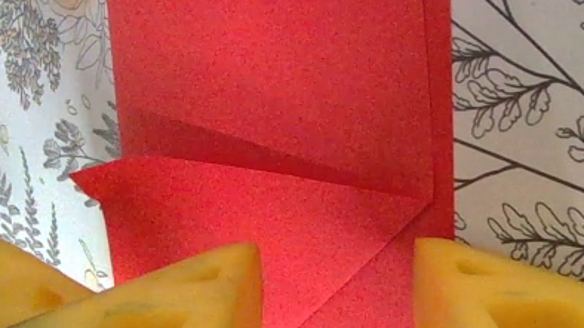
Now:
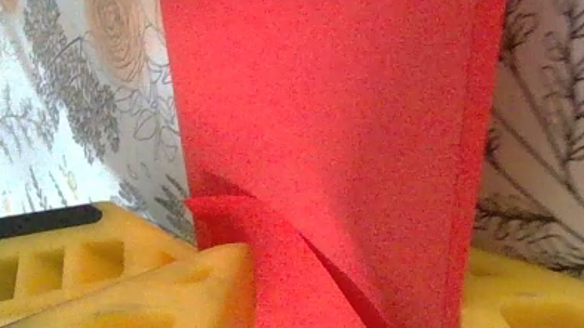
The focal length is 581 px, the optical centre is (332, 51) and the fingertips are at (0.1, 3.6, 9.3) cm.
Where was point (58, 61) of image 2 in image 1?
[0, 4]
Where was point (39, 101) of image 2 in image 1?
out of view
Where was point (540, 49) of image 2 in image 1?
out of view
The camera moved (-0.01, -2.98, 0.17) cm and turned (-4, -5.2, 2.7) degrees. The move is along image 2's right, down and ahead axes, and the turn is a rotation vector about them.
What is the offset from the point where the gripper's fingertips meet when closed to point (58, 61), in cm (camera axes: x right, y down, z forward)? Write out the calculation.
Same point in image 1: (0, 4)
Lens distortion: small
With the camera's turn undone = (0, 4) rotated by (4, 5.2, -2.7) degrees = (62, -20)
Parallax in y = -20 − 61 = -81 px
Pixels from centre = -20 − 51 = -71 px
Depth = (focal length × move down − pixels from centre × move ahead) / parallax = (581 × (-2.98) − (-71) × 0.17) / (-81) = (-1731.38 − (-12.07)) / (-81) = -1719.31 / (-81) = 21.2 cm
Right of the camera = (x − centre x) × depth / focal length = (58 − 332) × 21.2 / 581 = -10.0 cm
Down from the camera = (y − centre y) × depth / focal length = (61 − 51) × 21.2 / 581 = 0.4 cm
From the fingertips = (right, down, depth) − fingertips = (-10.0, 0.4, 21.2) − (0.1, 3.6, 9.3) = (-10.1, -3.2, 11.9) cm
Is that point where the fingertips would close? no
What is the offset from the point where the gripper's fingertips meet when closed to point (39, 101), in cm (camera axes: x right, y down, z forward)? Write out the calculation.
Same point in image 1: out of view, so can't triangulate
Depth ≈ 24.0 cm
Right of the camera = (x − centre x) × depth / focal length = (39 − 332) × 24.0 / 581 = -12.1 cm
Down from the camera = (y − centre y) × depth / focal length = (101 − 51) × 24.0 / 581 = 2.1 cm
From the fingertips = (right, down, depth) − fingertips = (-12.1, 2.1, 24.0) − (0.1, 3.6, 9.3) = (-12.2, -1.5, 14.7) cm
Is that point where the fingertips would close? no
